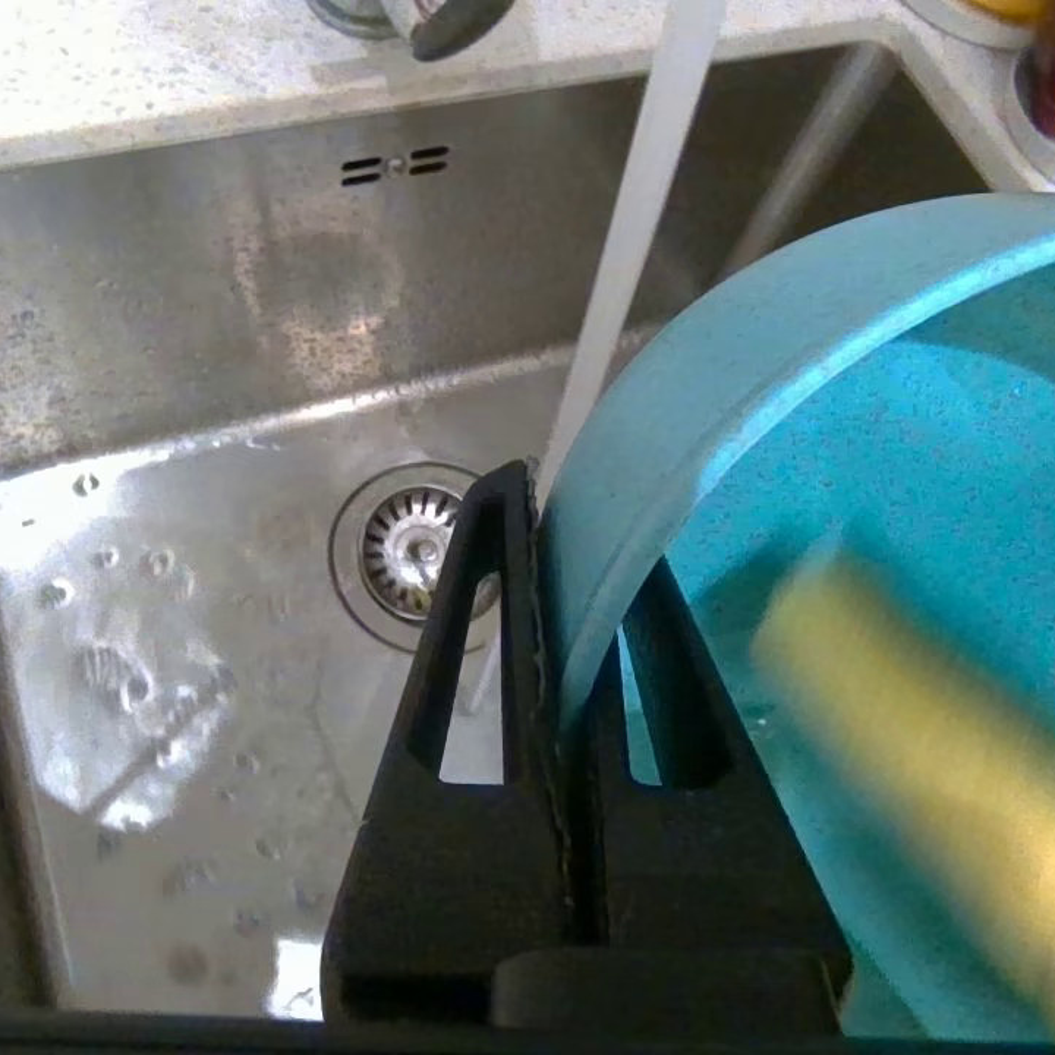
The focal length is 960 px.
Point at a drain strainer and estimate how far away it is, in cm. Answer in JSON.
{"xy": [394, 522], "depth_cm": 53.1}
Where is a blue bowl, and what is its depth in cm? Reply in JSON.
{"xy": [1039, 390], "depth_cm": 15.5}
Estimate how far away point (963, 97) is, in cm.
46.3
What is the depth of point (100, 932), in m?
0.442
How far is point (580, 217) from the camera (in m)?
0.480
